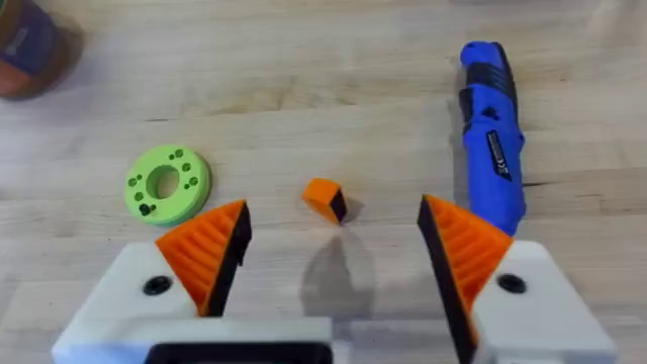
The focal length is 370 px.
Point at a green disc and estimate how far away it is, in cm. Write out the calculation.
Location: (172, 210)
Edges: (124, 185), (209, 185)
Span in the image = 209 - 124 = 85 px
True span ≈ 9.2 cm
Distance from the camera = focal length × true span / span in the image = 370 × 9.2 / 85 = 40.0 cm
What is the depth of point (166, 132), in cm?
43.4
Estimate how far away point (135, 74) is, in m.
0.465
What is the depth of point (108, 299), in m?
0.112
